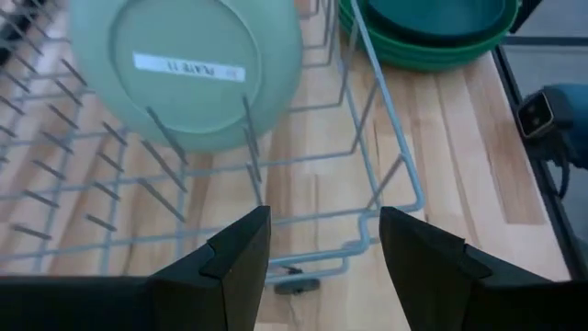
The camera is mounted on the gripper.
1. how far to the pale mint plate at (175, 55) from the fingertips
roughly 17.7 cm
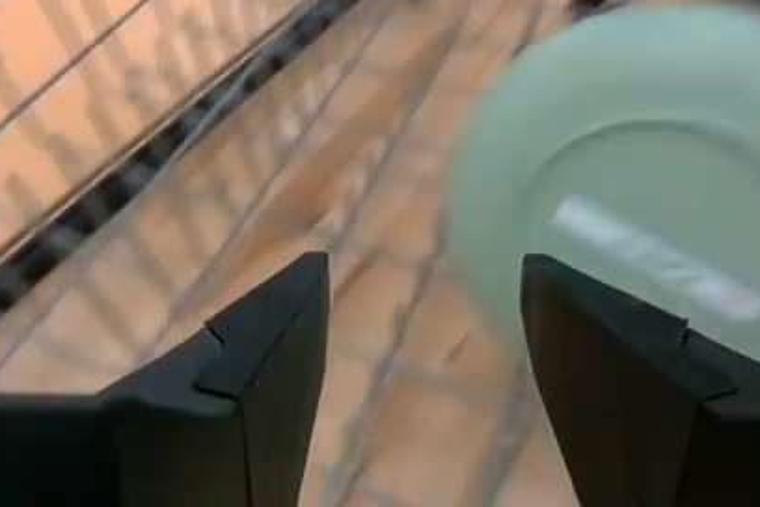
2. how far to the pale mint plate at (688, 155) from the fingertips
roughly 17.2 cm
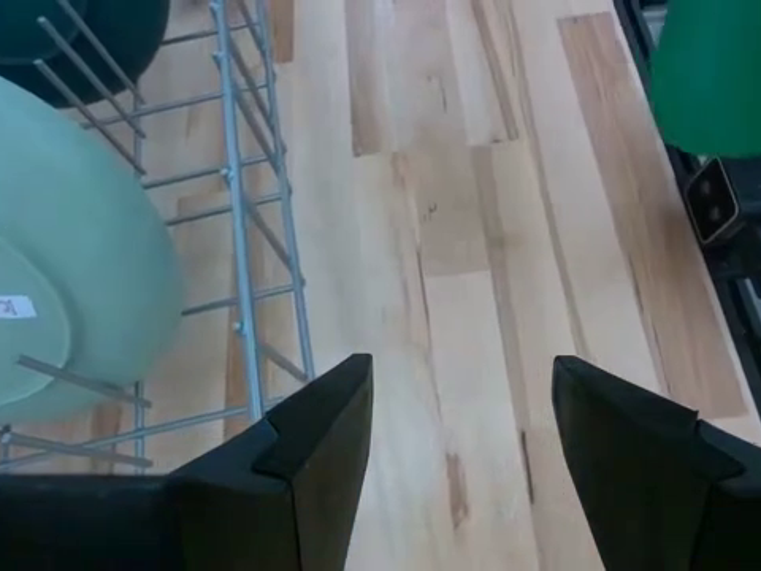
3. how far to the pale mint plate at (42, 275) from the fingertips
roughly 18.4 cm
